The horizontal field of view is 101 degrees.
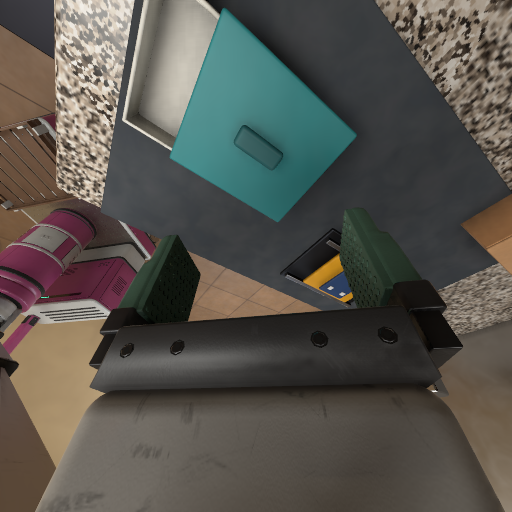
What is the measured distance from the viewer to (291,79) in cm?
19.7

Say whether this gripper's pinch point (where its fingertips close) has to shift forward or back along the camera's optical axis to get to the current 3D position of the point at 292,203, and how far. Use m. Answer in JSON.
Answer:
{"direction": "forward", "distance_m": 0.158}

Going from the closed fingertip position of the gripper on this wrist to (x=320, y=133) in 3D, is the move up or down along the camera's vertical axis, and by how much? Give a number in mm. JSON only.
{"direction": "up", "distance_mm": 127}

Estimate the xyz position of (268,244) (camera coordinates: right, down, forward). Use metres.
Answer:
(0.024, -0.022, 0.399)

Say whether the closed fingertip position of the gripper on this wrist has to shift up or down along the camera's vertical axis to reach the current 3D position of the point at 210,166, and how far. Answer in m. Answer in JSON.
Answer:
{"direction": "up", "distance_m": 0.103}

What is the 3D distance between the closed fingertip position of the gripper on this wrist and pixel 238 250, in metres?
0.283

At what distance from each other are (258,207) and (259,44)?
0.161 metres

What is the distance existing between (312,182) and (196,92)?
159 mm

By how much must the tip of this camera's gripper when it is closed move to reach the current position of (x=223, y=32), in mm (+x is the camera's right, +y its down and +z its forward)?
(-31, -183, 46)

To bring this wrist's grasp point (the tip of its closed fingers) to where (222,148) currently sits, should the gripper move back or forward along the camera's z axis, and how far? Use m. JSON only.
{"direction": "forward", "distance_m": 0.110}

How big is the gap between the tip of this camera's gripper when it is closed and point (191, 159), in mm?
182

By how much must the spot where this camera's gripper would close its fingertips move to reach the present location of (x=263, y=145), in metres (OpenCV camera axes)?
(0.005, -0.115, 0.098)

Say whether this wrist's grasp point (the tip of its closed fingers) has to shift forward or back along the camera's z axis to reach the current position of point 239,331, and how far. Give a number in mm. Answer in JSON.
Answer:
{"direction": "back", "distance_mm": 66}

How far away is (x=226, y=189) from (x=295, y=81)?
0.439ft

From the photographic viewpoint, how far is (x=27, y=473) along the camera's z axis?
12.7 centimetres

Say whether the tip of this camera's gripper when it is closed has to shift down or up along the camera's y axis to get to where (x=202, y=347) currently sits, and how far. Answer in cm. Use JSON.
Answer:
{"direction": "down", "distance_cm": 3.4}

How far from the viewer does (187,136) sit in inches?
9.21

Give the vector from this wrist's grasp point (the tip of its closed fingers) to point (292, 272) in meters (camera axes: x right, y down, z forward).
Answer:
(0.073, 0.041, 0.311)

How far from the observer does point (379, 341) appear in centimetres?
5.6

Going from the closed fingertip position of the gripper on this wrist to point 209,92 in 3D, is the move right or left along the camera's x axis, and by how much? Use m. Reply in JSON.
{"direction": "left", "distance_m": 0.049}
